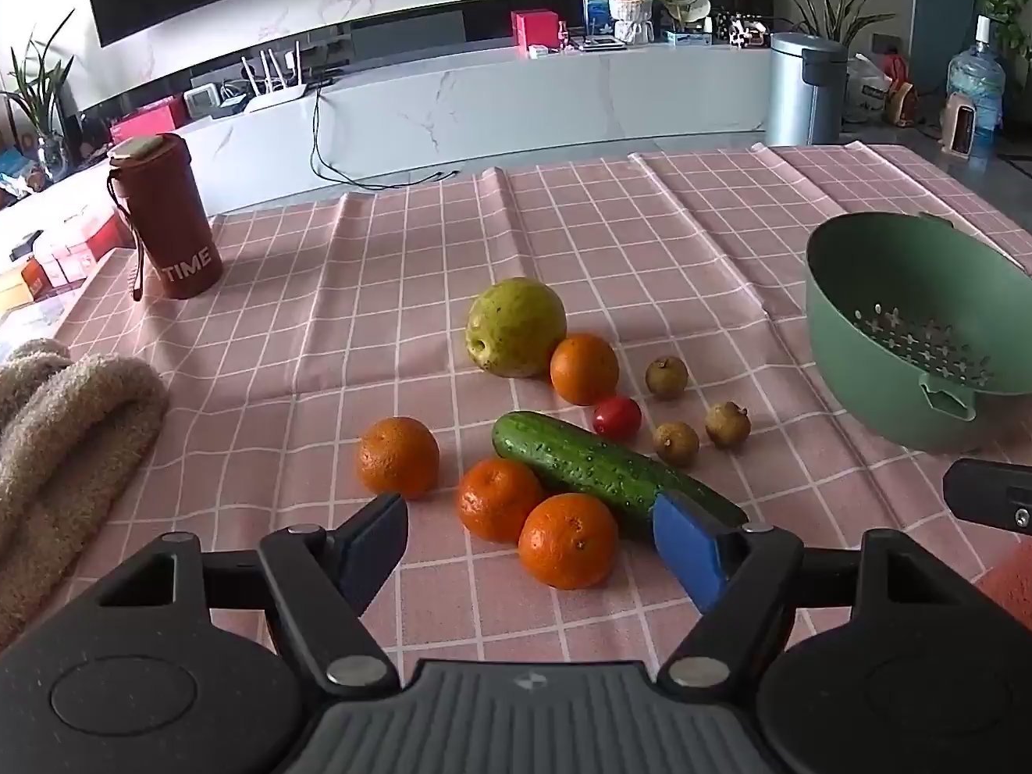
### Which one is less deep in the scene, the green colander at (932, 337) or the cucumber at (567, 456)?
The cucumber is closer to the camera.

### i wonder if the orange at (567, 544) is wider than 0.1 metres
No.

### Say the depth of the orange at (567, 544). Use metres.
About 0.246 metres.

